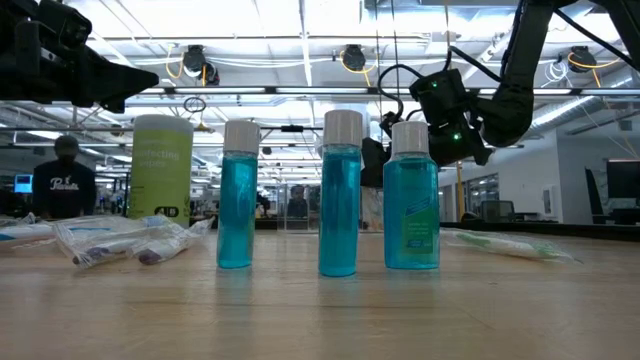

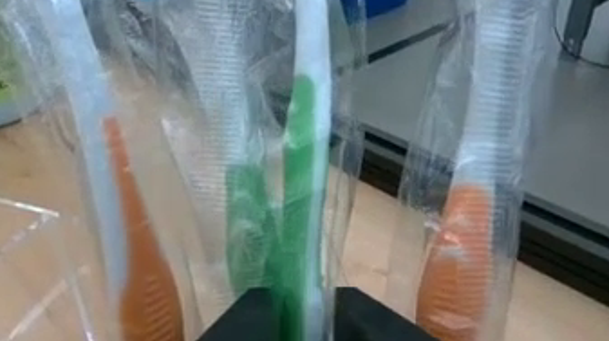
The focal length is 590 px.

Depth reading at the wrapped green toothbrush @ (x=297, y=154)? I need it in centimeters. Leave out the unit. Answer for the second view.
9.8
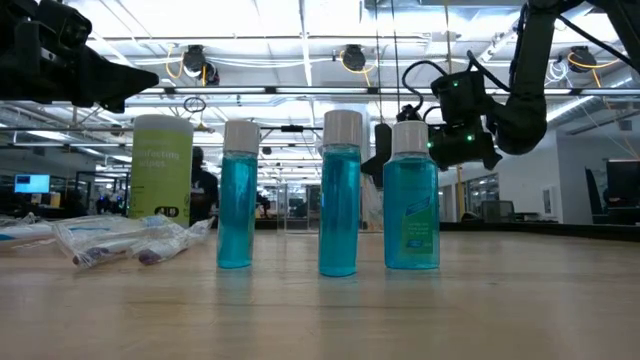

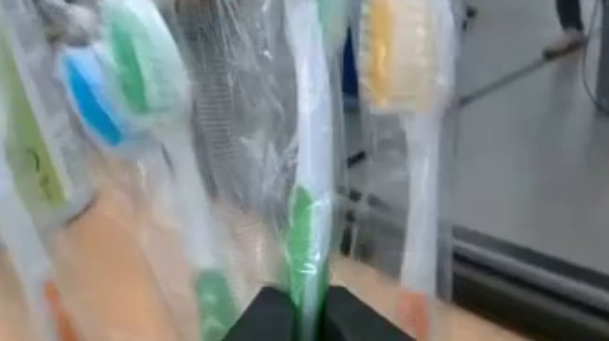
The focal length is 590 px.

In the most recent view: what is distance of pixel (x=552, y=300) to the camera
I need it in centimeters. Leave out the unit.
25.0
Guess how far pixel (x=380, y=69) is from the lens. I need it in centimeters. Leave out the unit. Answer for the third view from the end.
248.7
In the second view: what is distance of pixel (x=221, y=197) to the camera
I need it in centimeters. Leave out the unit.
10.1
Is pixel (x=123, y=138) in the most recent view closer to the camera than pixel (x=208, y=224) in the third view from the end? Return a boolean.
False
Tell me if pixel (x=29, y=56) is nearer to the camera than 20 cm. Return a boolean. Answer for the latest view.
False
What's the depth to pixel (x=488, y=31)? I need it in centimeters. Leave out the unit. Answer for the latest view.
388.4
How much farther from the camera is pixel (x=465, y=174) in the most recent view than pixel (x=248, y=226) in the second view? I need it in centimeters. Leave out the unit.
213.0
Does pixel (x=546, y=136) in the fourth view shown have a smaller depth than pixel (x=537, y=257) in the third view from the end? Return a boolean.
False
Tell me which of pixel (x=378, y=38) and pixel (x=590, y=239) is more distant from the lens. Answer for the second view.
pixel (x=378, y=38)
